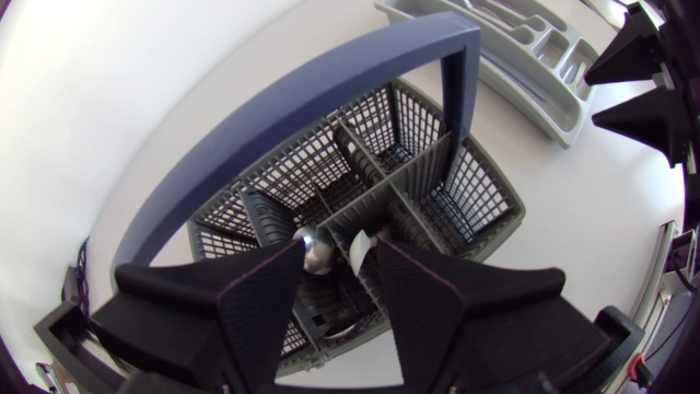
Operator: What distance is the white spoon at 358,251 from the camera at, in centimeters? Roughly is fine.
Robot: 14
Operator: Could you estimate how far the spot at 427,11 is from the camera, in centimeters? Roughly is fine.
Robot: 34
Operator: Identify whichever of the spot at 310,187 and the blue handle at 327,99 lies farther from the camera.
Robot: spot at 310,187
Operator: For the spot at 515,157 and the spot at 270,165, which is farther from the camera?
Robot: spot at 515,157
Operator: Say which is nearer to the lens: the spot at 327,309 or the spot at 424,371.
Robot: spot at 424,371
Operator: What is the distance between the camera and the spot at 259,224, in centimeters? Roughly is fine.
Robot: 19
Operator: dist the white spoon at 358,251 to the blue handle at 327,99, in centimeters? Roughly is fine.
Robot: 10
